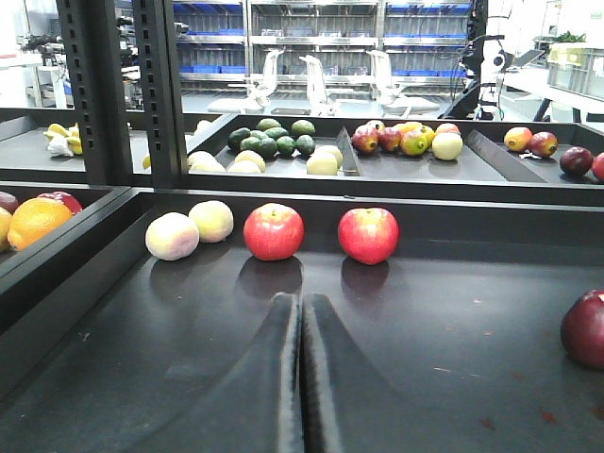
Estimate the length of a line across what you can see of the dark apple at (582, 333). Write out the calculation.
True size: about 7.5 cm
Opposite edges: (582, 296), (582, 365)
Size in the image = 365 - 296 = 69 px
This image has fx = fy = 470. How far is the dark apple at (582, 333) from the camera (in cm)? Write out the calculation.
Distance from the camera = focal length * true size / size in the image = 470 * 7.5 / 69 = 51.1 cm
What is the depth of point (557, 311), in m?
0.63
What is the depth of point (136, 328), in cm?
59.0
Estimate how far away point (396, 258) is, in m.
0.78
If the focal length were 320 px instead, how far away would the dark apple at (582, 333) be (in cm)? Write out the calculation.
Distance from the camera = focal length * true size / size in the image = 320 * 7.5 / 69 = 34.8 cm
